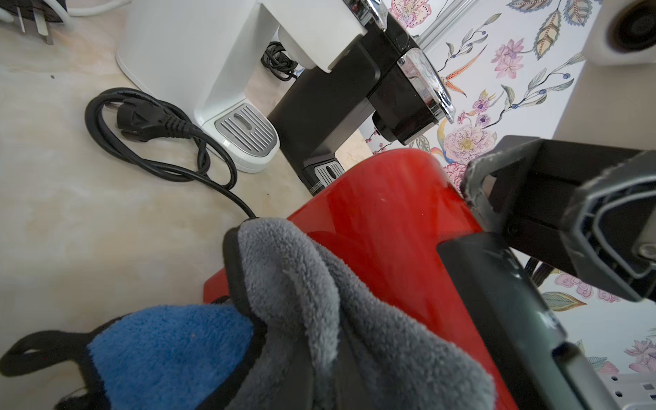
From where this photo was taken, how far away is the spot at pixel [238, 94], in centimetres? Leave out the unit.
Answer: 33.2
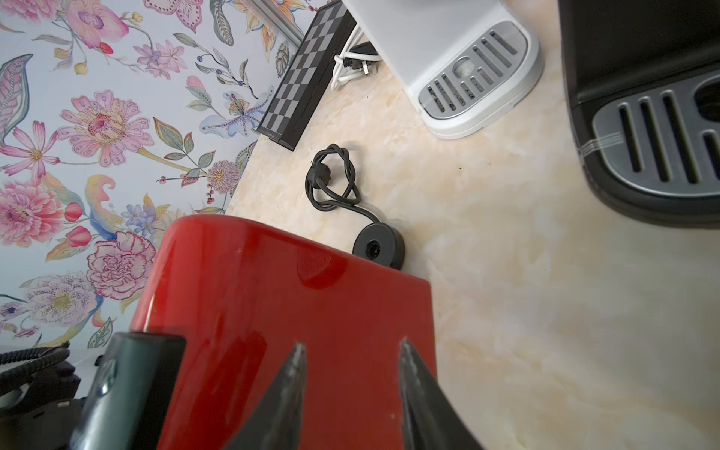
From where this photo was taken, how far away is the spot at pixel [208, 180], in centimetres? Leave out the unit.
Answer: 71.0
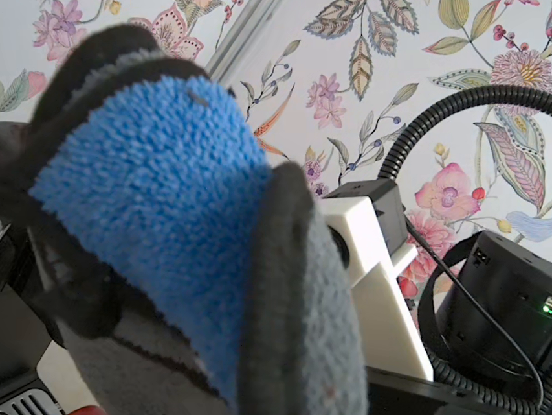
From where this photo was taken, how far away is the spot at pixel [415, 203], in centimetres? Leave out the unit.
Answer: 71.4
